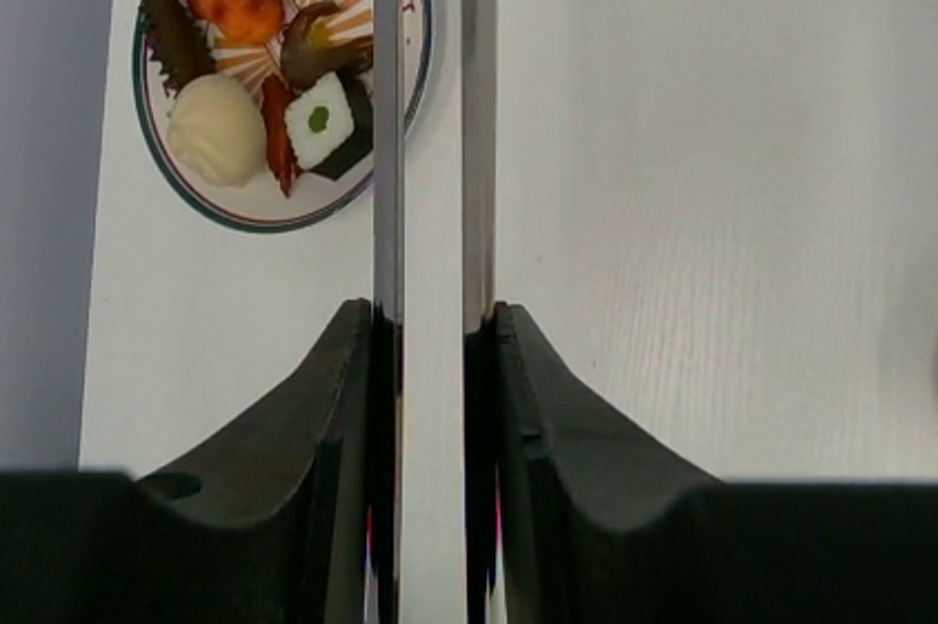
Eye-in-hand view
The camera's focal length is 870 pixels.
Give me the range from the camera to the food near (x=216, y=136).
437 mm
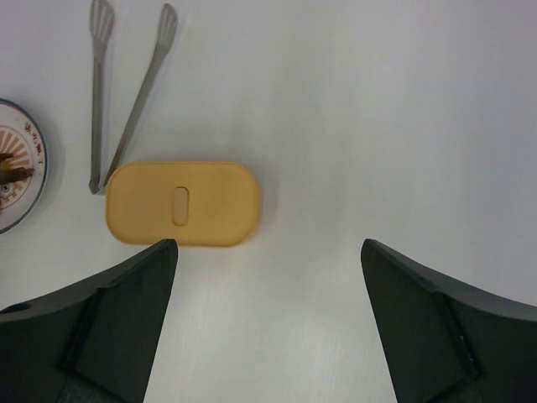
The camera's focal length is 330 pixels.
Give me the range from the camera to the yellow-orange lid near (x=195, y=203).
386 mm
